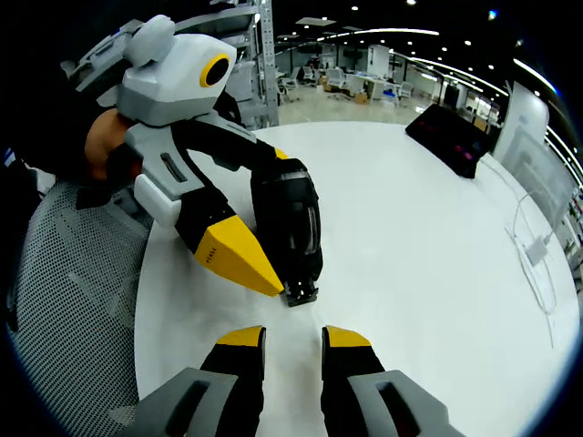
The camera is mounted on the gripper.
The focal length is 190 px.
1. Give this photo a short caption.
Handheld gripper at work over a white table
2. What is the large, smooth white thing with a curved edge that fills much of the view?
A tabletop
3. Can you see whether the point at (424,104) or the point at (307,231) is farther from the camera?
The point at (424,104).
4. I need to know if the spot at (291,219) is closer than 300 mm to the camera.
Yes.
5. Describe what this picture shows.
A wide-angle view over a white table in a large indoor workspace, where a person's hand holds a white, black and yellow gripper device with a black object at its tip.
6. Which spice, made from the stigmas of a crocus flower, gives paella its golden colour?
Saffron
